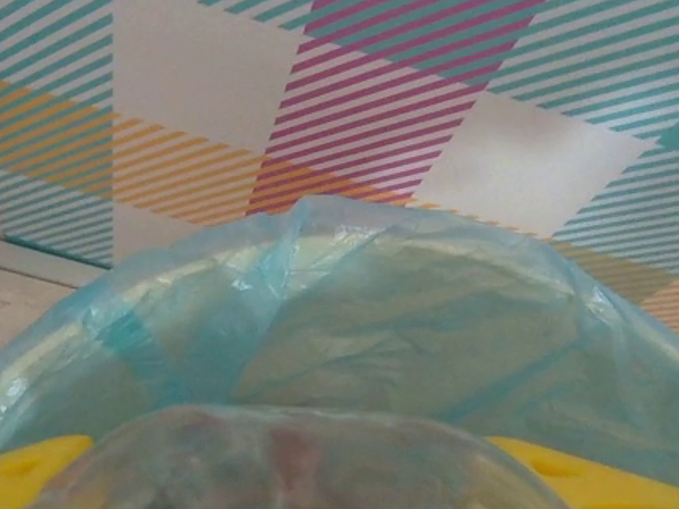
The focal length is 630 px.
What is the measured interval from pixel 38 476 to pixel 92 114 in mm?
300

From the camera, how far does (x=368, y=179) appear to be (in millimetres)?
356

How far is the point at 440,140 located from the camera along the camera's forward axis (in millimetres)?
324

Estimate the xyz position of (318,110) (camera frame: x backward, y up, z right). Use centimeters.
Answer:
(-31.5, 7.3, -1.1)

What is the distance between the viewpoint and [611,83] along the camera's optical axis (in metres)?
0.282

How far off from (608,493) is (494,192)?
290 millimetres

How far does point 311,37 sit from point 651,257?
245mm

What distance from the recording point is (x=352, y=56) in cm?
28.4

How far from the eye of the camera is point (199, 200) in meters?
0.391

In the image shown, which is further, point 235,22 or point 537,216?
point 537,216

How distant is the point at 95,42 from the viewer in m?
0.292

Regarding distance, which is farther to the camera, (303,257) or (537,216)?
(537,216)

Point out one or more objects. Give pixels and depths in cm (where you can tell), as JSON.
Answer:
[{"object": "clear crumpled bottle", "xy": [302, 489]}, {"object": "bin", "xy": [427, 329]}, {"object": "checked wall", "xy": [254, 13], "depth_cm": 26.9}]

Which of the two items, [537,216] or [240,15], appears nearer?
[240,15]

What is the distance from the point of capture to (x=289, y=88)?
0.305m

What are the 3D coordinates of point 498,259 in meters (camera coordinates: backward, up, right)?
(-0.186, -0.001, 0.046)

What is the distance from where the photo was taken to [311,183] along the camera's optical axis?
1.195 feet

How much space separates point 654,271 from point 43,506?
0.398 metres
